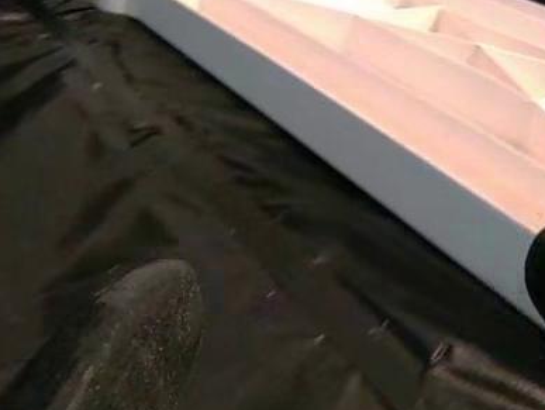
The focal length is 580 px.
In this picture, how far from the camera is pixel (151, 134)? Roughly 33.5 cm
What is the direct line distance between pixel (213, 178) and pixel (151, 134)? Roughly 5.7 cm
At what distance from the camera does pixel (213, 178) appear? Roughly 30.2 cm
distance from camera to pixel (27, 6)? Roughly 51.1 cm
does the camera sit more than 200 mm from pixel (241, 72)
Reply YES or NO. YES
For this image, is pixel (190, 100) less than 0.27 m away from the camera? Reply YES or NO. NO
